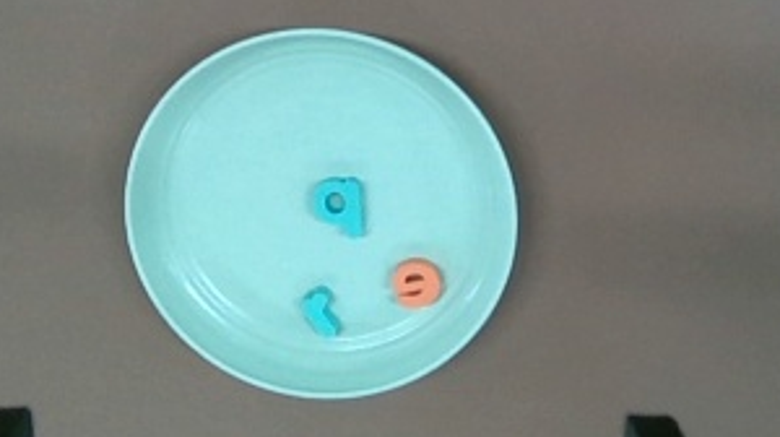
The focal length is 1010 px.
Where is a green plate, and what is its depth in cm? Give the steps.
Position in the image: (172, 222)
Edges: (126, 214), (518, 214)
Size in the image = 518 − 126 = 392 px
Physical size ≈ 19.9 cm
Depth = focal length × physical size / size in the image = 1010 × 19.9 / 392 = 51.3 cm
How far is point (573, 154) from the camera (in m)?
0.509
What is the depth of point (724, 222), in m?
0.511
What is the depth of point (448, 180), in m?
0.515
